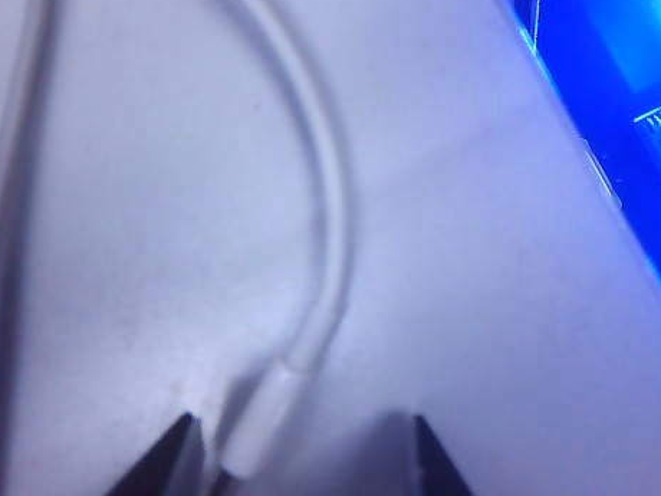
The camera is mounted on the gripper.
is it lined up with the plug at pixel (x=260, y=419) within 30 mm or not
Yes

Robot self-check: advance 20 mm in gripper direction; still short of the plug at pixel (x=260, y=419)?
No

